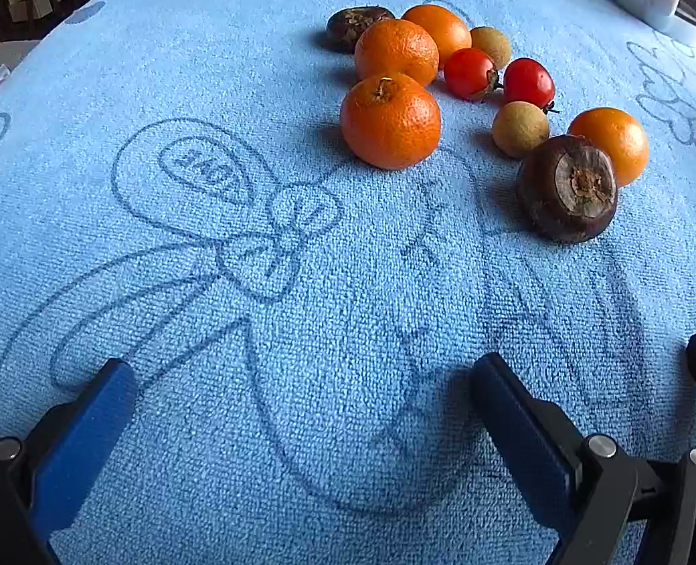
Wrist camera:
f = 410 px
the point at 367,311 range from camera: 12 centimeters.
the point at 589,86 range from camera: 21 centimeters.
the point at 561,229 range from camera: 13 centimeters.
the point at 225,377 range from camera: 11 centimeters.
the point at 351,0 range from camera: 24 centimeters.
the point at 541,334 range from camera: 12 centimeters.
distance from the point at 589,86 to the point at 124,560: 32 centimeters.
